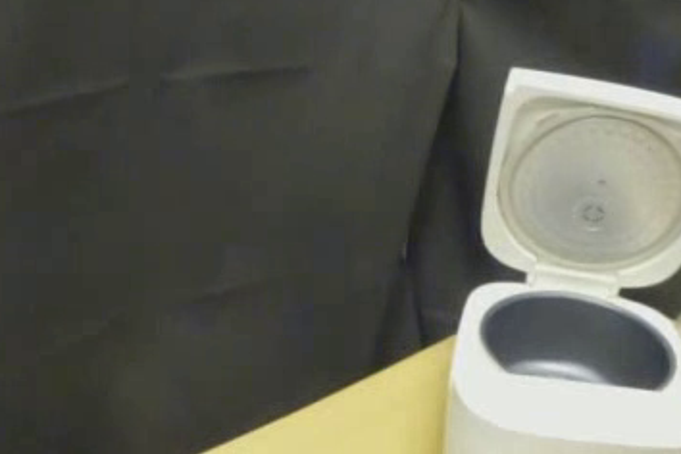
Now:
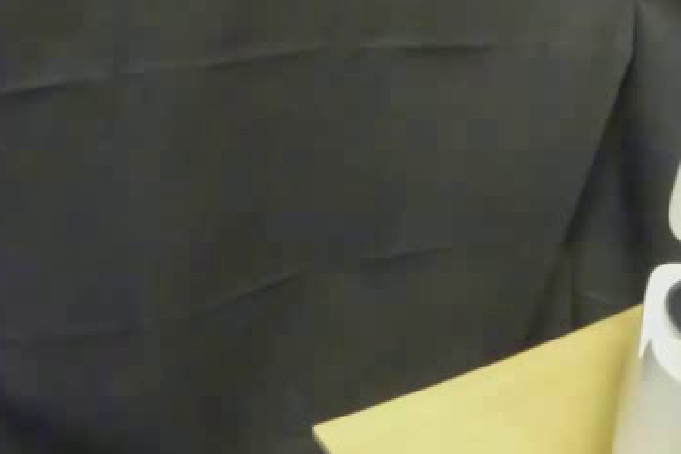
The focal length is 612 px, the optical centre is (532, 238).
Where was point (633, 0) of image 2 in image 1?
[456, 10]
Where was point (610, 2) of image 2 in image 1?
[430, 14]
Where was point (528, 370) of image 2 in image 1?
[358, 402]
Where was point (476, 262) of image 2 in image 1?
[307, 291]
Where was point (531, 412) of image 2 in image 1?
[365, 445]
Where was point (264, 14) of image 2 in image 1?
[66, 50]
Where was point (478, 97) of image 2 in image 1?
[290, 120]
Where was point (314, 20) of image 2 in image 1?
[116, 52]
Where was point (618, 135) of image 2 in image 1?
[448, 150]
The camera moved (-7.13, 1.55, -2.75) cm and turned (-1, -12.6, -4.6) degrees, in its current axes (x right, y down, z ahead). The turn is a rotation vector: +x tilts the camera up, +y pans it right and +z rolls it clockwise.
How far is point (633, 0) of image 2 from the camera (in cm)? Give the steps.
In image 1: (456, 10)
Lens distortion: too large to triangulate
Depth by eye: about 115.3 cm
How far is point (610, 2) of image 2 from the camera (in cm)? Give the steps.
In image 1: (430, 14)
Lens distortion: too large to triangulate
Depth by eye: about 111.1 cm
